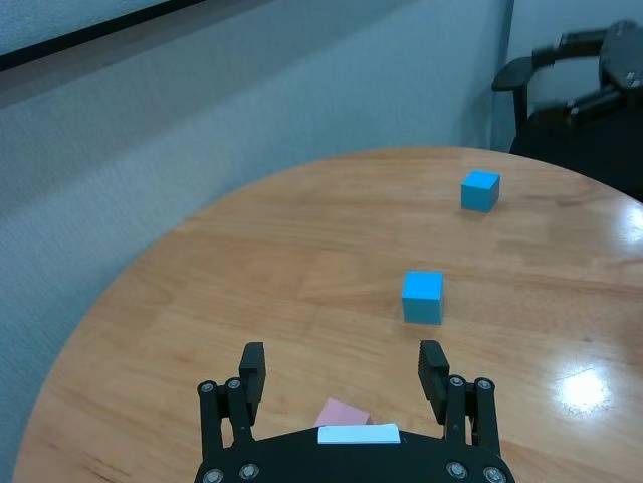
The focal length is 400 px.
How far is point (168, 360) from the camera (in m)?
0.359
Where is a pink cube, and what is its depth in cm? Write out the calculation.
Position in the image: (342, 412)
Opposite edges: (320, 412), (364, 410)
Size in the image = √((364 − 320)² + (412 − 410)²) = 44 px
True size ≈ 2.8 cm
Distance from the camera = focal length × true size ÷ size in the image = 400 × 2.8 ÷ 44 = 25.5 cm
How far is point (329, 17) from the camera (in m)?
0.665
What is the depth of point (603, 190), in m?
0.398
